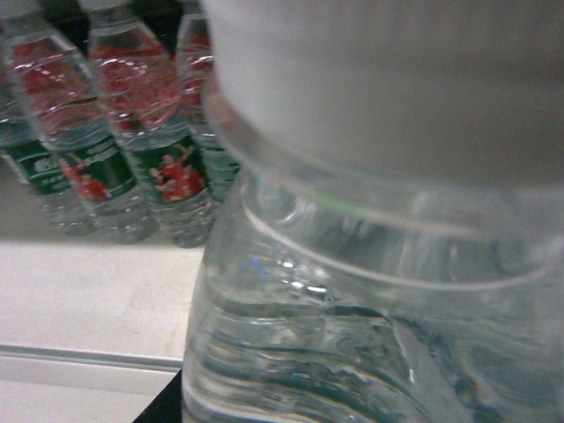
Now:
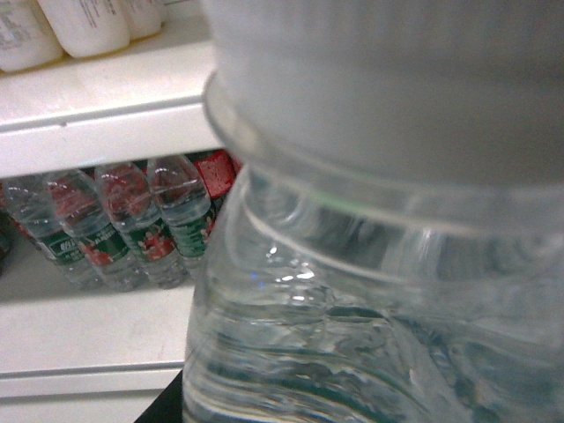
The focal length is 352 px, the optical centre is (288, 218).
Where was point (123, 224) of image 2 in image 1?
[131, 137]
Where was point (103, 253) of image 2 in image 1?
[97, 182]
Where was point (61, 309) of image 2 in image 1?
[35, 258]
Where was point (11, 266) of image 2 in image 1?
out of view
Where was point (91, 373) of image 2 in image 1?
[63, 358]
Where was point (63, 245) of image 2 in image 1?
[38, 164]
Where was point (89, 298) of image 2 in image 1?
[75, 247]
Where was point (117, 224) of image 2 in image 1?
[121, 136]
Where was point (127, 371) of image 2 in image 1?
[116, 363]
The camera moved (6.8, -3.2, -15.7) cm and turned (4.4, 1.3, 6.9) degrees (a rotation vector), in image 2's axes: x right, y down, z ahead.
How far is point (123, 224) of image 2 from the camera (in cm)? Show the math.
Same point in image 1: (131, 137)
Lens distortion: small
Without the rotation = (131, 137) rotated by (-4.4, -1.3, -6.9) degrees = (116, 184)
Disparity in y = 184 - 224 = -40 px
Pixels from centre = 184 - 218 = -34 px
Depth = (focal length * move down - pixels from centre * move ahead) / disparity = (352 * (-3.2) - (-34) * (-15.7)) / (-40) = (-1126.4 - 533.8) / (-40) = -1660.2 / (-40) = 41.5 cm
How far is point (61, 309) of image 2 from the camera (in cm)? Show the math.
Same point in image 1: (35, 258)
Lens distortion: small
Without the rotation = (35, 258) rotated by (-4.4, -1.3, -6.9) degrees = (27, 318)
Disparity in x = 27 - 61 = -34 px
Pixels from centre = 27 - 288 = -261 px
Depth = (focal length * move right - pixels from centre * move ahead) / disparity = (352 * 6.8 - (-261) * (-15.7)) / (-34) = (2393.6 - 4097.7) / (-34) = -1704.1 / (-34) = 50.1 cm
